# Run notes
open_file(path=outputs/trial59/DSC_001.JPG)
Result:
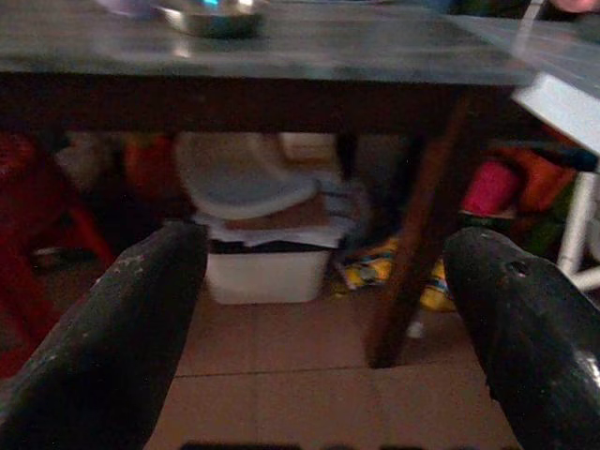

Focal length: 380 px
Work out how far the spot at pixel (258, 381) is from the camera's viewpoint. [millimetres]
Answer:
~854 mm
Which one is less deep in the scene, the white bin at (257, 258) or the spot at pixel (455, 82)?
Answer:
the spot at pixel (455, 82)
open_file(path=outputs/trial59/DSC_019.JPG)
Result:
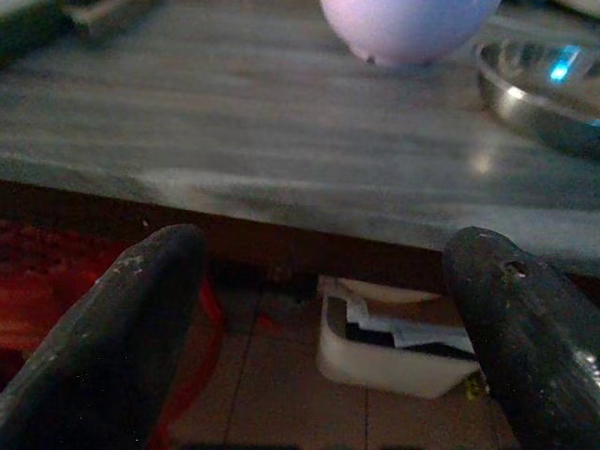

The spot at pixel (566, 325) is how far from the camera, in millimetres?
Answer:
~62 mm
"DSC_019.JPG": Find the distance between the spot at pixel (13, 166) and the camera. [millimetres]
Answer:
~184 mm
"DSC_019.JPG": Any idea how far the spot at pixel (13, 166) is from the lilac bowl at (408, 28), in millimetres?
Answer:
~247 mm
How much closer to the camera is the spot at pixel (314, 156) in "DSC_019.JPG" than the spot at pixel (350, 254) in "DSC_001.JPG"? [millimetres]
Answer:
731 mm
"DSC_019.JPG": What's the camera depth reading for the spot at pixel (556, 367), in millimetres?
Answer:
~61 mm
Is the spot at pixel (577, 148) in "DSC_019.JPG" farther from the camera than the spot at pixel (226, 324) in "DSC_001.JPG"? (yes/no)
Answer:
no
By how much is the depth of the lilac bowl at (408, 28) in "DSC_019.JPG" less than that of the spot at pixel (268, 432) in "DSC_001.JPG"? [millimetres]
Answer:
518 mm
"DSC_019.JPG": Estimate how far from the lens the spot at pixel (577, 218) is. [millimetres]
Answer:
~179 mm
